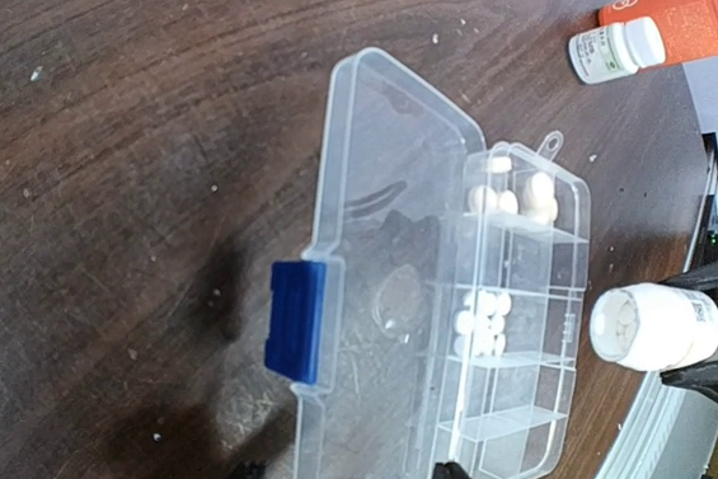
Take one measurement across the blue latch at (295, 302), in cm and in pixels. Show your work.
Actual size ~ 2.4 cm
Edge pixels: (290, 377), (299, 261)
Size in pixels = sqrt((299 - 290)**2 + (377 - 261)**2) = 116 px
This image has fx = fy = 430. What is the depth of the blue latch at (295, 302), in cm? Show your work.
Depth = focal length * actual size / size in pixels = 430 * 2.4 / 116 = 8.9 cm
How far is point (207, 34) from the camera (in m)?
0.099
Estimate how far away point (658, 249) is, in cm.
27.3
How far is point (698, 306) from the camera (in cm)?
12.4
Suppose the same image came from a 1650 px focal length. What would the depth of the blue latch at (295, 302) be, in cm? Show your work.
Depth = focal length * actual size / size in pixels = 1650 * 2.4 / 116 = 34.1 cm
